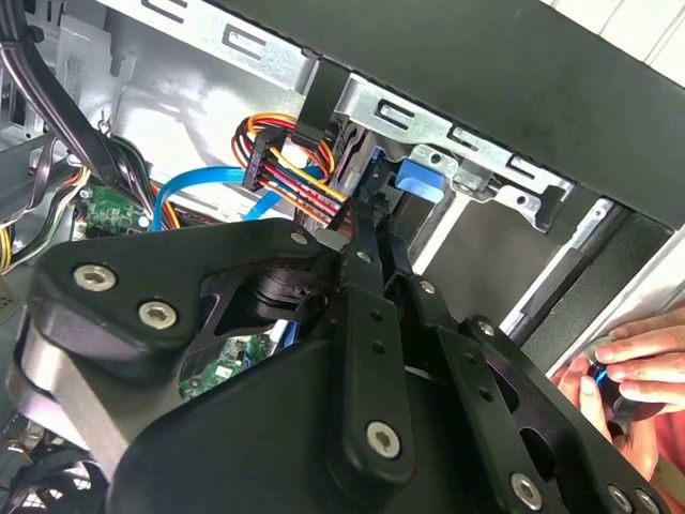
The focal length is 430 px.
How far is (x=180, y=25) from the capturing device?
4.49 inches

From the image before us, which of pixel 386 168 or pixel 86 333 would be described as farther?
pixel 386 168

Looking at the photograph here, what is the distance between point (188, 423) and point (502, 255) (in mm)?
180

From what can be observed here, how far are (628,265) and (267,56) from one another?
0.138 meters

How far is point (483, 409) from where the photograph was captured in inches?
3.09

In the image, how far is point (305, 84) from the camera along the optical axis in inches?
4.85

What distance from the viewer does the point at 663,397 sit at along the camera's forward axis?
13.35 inches

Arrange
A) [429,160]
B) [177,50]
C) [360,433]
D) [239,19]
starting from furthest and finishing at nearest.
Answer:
[177,50], [429,160], [239,19], [360,433]

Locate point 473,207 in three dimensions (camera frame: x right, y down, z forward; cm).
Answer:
(8.6, -3.1, 27.3)

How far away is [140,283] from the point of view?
0.073 metres

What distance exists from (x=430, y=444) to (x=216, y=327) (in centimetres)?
5.4

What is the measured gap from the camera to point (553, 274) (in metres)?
0.156

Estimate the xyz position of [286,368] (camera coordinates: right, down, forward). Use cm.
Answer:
(-1.0, 2.0, 7.6)

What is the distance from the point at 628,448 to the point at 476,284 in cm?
31.3

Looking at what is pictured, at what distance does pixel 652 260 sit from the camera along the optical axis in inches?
5.77

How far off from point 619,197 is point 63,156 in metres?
0.279

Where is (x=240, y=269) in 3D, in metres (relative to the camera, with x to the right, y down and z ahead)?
(-0.022, 0.003, 0.093)

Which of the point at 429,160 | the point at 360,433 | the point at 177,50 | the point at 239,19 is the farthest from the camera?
the point at 177,50

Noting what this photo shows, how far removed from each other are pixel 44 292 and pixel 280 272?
0.052 m

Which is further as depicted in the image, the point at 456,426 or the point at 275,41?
the point at 275,41

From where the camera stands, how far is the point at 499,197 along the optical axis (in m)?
0.151

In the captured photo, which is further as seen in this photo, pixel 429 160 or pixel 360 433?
pixel 429 160

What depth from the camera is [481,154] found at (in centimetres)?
13.3
